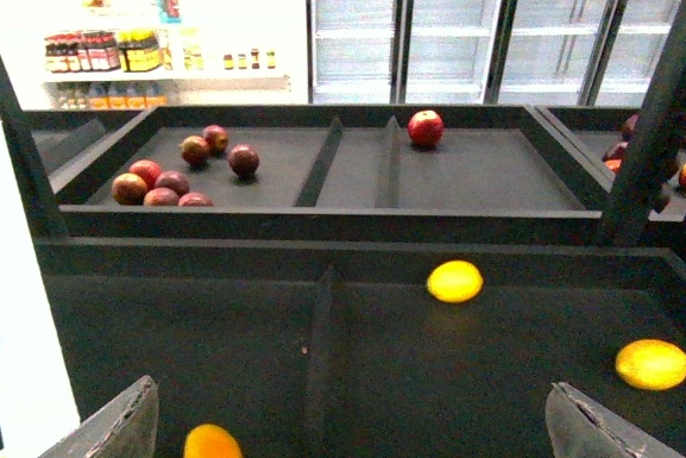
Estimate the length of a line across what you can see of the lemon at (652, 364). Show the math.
True size ≈ 6.7 cm
Edges: (652, 339), (652, 389)
Size in pixels = 389 - 339 = 50 px
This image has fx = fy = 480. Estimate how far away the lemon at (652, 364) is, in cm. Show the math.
Depth = focal length · true size / size in pixels = 480 · 6.7 / 50 = 64.3 cm
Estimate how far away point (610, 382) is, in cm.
61.8
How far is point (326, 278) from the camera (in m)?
0.790
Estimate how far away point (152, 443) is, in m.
0.096
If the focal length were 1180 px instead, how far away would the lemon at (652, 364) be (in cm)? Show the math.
Depth = focal length · true size / size in pixels = 1180 · 6.7 / 50 = 158.1 cm
